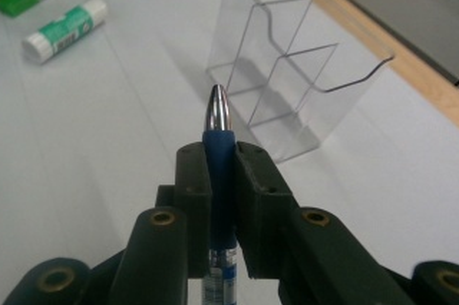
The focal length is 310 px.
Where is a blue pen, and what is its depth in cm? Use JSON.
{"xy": [218, 135], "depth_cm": 9.7}
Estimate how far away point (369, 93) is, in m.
0.339
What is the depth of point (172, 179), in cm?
24.2
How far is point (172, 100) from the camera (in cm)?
29.2
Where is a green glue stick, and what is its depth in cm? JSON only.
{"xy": [56, 36], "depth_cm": 28.9}
